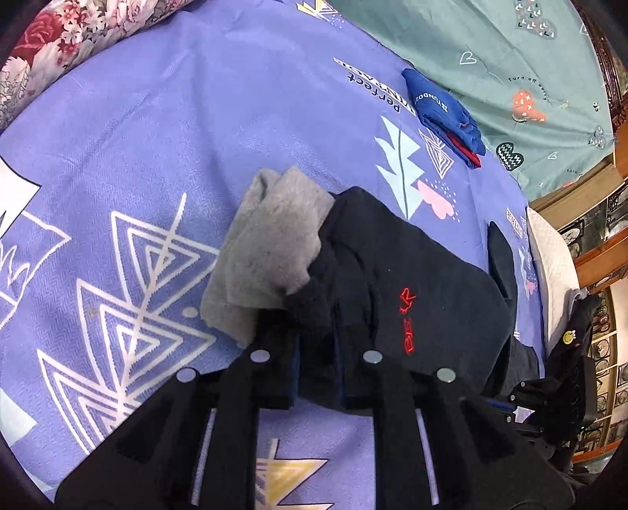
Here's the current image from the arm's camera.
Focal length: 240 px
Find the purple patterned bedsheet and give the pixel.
(156, 117)
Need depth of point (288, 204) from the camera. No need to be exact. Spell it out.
five inches
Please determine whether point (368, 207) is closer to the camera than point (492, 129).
yes
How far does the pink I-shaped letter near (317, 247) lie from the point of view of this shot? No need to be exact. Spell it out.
not in this picture
